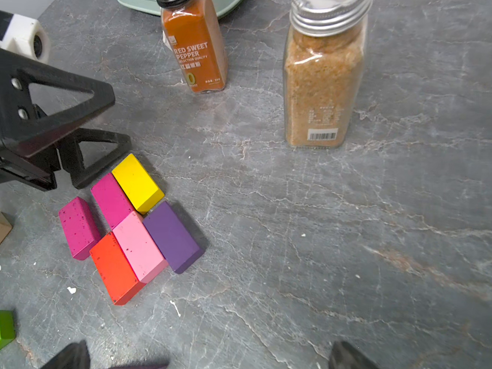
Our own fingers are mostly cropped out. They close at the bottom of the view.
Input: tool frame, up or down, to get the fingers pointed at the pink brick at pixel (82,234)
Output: down
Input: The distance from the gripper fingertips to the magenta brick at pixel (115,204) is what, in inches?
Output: 7.8 in
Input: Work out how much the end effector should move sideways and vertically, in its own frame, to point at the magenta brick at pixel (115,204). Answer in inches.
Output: left by 3.9 in, down by 0.9 in
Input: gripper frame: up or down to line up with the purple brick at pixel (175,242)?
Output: down
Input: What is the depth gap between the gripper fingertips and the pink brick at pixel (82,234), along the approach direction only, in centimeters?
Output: 15.7 cm
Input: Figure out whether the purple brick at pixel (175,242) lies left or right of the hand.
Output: left
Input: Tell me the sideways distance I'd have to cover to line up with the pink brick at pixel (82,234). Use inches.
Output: left by 5.2 in
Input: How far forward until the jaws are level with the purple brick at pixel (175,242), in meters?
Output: 0.126 m
